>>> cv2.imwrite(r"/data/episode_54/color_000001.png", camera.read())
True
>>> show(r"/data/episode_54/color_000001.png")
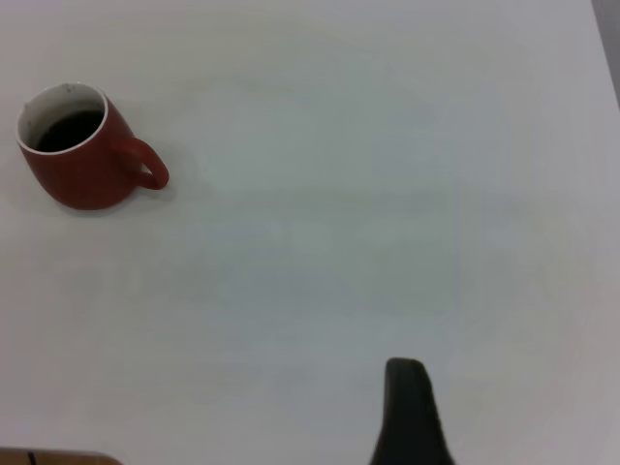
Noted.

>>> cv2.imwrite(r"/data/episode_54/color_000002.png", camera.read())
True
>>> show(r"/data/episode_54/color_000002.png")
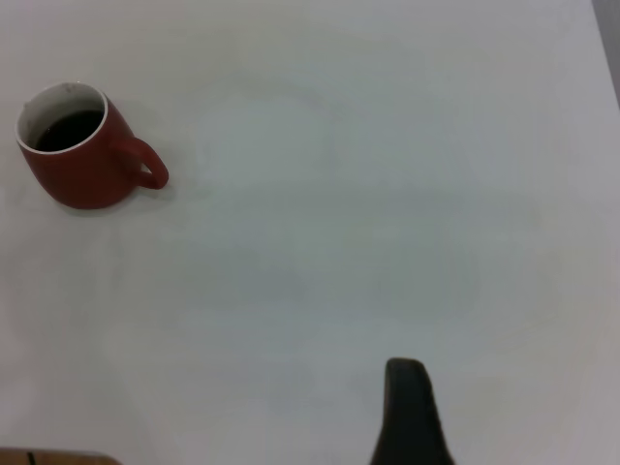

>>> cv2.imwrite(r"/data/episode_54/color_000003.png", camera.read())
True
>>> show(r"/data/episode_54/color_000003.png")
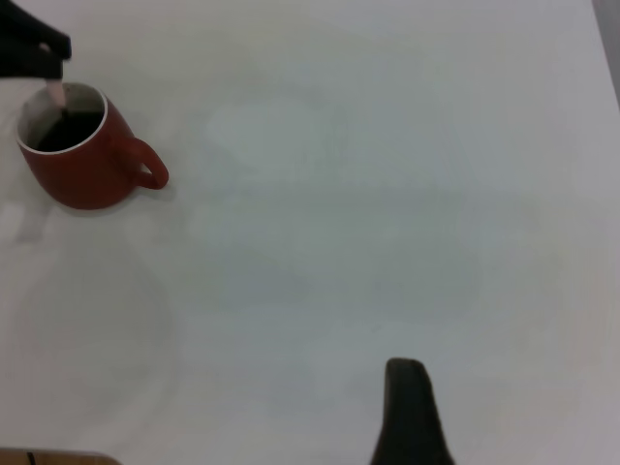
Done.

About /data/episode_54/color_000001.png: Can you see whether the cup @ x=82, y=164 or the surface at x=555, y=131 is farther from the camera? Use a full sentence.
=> Comparing how far the cup @ x=82, y=164 and the surface at x=555, y=131 are from the camera, the farther is the surface at x=555, y=131.
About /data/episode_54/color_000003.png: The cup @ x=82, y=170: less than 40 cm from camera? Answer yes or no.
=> No
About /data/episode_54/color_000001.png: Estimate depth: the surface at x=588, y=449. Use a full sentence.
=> In camera coordinates, the surface at x=588, y=449 has a depth of 45.9 cm.
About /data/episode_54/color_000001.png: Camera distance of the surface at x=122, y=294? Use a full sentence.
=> In camera coordinates, the surface at x=122, y=294 has a depth of 52.8 cm.
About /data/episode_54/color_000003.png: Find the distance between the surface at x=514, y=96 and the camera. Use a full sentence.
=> The surface at x=514, y=96 has a depth from the camera of 63.0 cm.
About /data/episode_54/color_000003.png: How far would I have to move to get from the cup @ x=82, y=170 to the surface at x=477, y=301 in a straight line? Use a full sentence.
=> The actual distance between the cup @ x=82, y=170 and the surface at x=477, y=301 is close to 36.3 cm.
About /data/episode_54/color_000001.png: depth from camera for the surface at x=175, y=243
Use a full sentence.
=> From where the picture was taken, the surface at x=175, y=243 is about 55.2 cm away.
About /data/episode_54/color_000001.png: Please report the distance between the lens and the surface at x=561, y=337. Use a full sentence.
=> From the lens, the surface at x=561, y=337 is about 50.2 cm away.
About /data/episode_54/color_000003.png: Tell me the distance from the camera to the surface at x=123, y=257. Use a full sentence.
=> The distance between the lens and the surface at x=123, y=257 is 54.7 cm.
